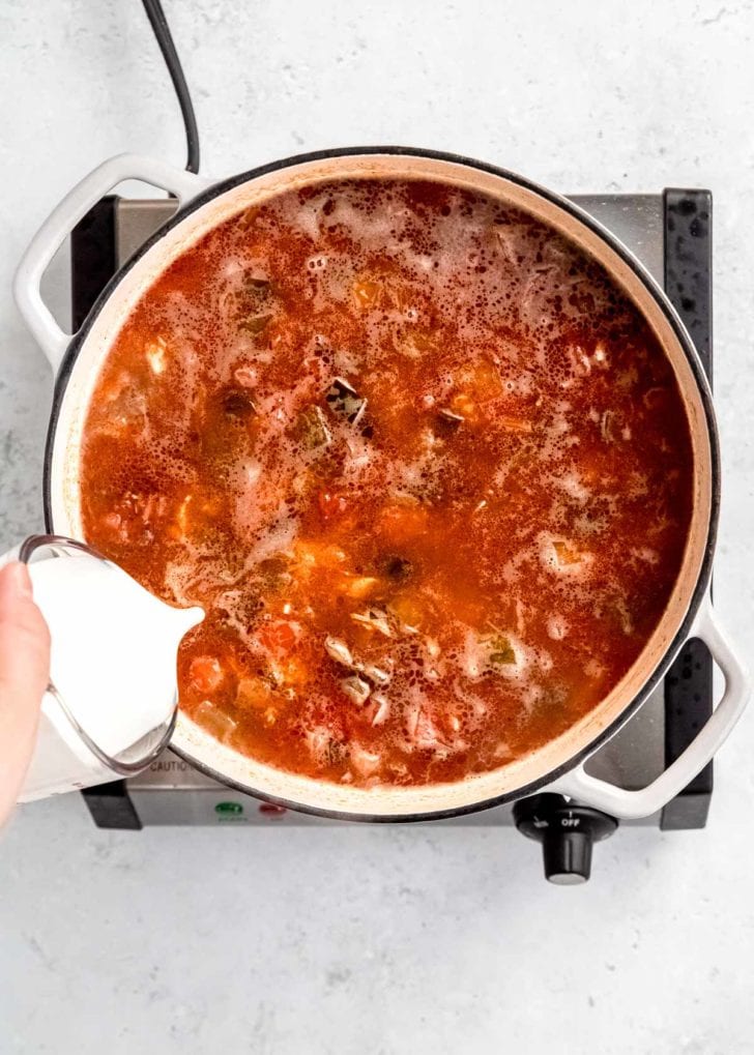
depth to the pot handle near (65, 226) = 73.8 cm
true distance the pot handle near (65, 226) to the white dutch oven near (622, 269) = 23.3 cm
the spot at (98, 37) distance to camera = 89.5 cm
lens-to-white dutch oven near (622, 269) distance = 75.0 cm
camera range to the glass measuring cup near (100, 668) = 64.5 cm
